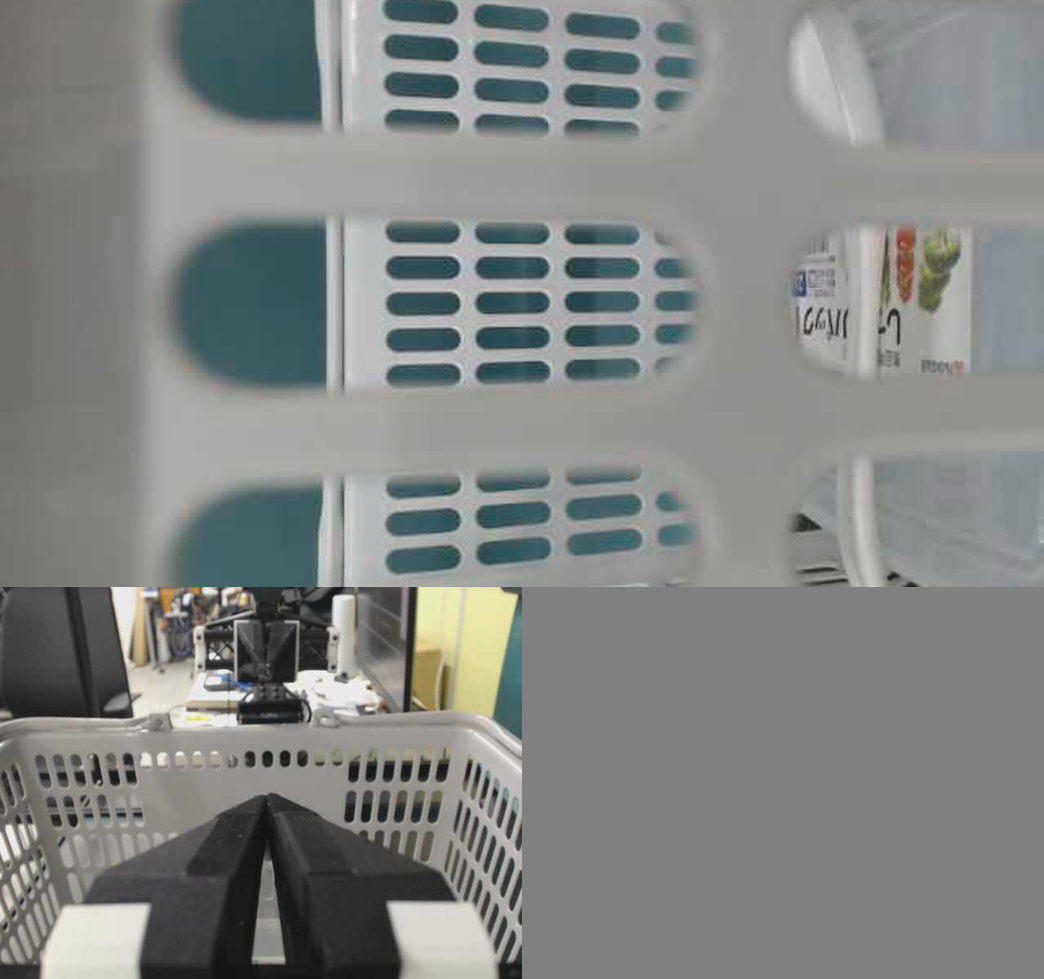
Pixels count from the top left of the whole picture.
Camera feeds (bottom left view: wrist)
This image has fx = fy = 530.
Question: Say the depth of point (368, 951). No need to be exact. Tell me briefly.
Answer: Approximately 8 cm.

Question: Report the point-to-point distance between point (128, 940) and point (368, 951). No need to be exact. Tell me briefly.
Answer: Around 3 cm, point to point.

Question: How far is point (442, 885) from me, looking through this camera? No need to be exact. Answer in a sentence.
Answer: I'd estimate 8 cm.

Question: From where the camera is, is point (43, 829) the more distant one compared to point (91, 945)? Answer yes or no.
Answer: Yes

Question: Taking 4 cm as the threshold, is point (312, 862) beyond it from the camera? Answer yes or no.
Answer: Yes

